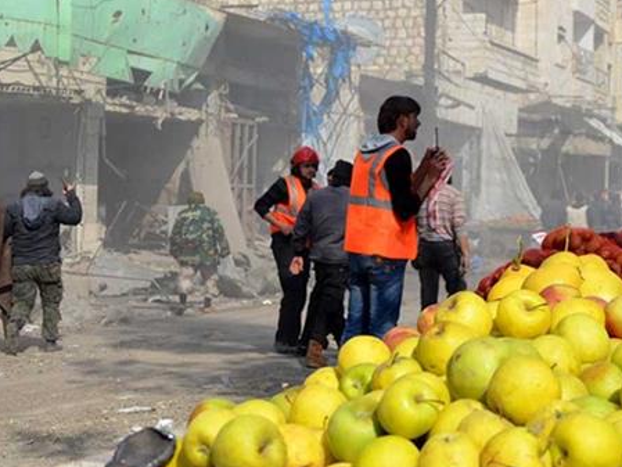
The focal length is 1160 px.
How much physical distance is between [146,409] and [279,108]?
17656mm

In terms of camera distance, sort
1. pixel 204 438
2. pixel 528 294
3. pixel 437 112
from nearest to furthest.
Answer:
pixel 204 438 < pixel 528 294 < pixel 437 112

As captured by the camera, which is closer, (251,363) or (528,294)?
(528,294)

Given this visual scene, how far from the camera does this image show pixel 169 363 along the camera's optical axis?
1011cm

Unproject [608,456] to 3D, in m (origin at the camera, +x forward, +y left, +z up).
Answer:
(2.75, -0.71, -0.53)

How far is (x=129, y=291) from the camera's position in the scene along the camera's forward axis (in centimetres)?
1691

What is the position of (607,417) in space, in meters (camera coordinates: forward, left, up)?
(2.99, -0.77, -0.48)

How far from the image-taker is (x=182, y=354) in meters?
10.8

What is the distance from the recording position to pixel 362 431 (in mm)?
3127

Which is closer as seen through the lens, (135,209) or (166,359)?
(166,359)

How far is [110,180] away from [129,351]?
1141 cm

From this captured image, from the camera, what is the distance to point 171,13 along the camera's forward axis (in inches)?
801

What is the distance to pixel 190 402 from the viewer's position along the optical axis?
7896mm

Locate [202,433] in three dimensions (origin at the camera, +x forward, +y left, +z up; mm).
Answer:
(3142, 293, -540)

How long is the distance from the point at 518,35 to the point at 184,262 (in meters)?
25.6

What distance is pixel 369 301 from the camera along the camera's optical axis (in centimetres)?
699

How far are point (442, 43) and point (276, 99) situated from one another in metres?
7.06

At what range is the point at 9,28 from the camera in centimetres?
1716

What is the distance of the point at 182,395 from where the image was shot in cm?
821

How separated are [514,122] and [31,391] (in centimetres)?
2692

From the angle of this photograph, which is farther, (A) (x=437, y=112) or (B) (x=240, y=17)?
(A) (x=437, y=112)

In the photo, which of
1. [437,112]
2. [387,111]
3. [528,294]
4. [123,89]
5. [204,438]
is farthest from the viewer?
[437,112]

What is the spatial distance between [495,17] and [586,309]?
1334 inches
